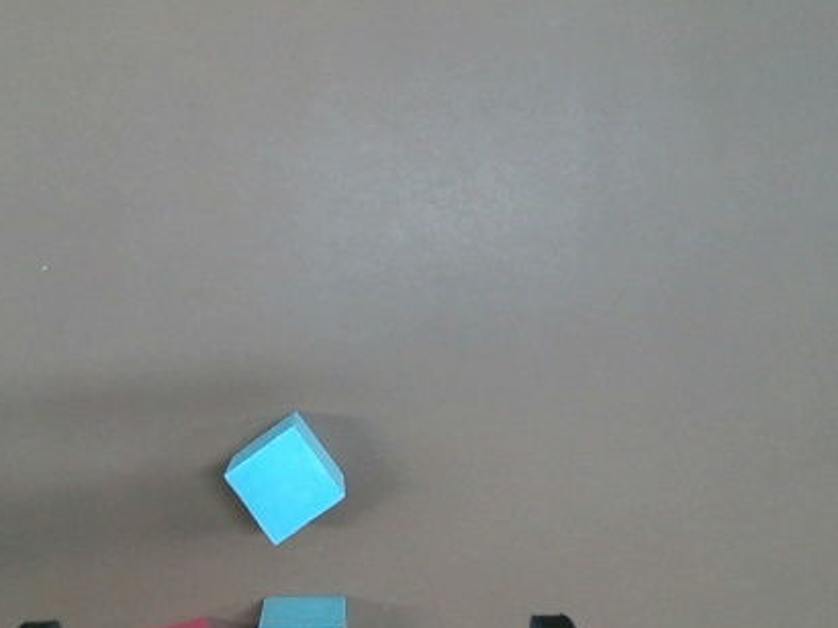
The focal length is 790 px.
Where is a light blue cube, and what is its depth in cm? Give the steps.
Location: (281, 475)
Edges: (258, 440), (314, 516)
Span in the image = sqrt((314 - 258)**2 + (516 - 440)**2) = 94 px
Actual span ~ 6.4 cm
Depth = focal length * actual span / span in the image = 790 * 6.4 / 94 = 53.8 cm
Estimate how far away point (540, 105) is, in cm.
57.5
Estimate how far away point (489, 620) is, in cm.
60.6
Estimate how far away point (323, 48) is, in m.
0.566
